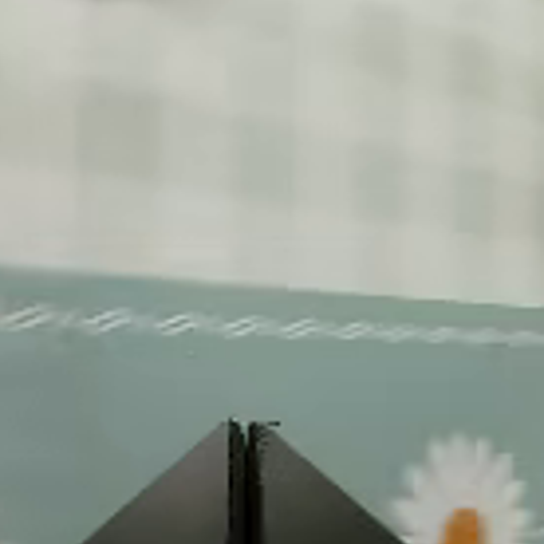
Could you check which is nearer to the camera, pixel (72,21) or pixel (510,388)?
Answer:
pixel (72,21)
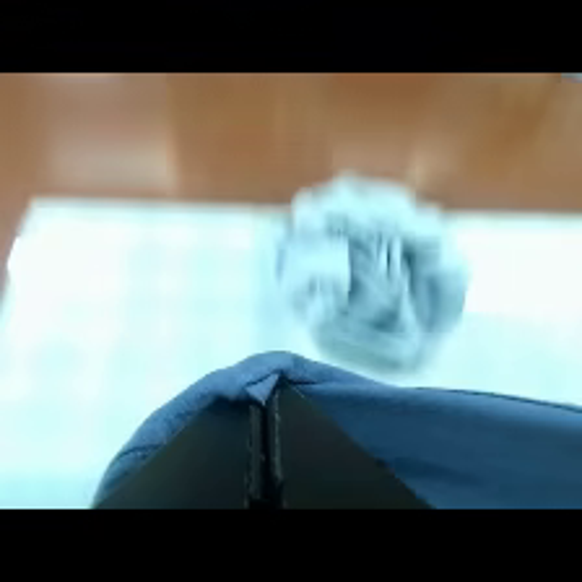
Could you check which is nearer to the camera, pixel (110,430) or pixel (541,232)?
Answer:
pixel (110,430)
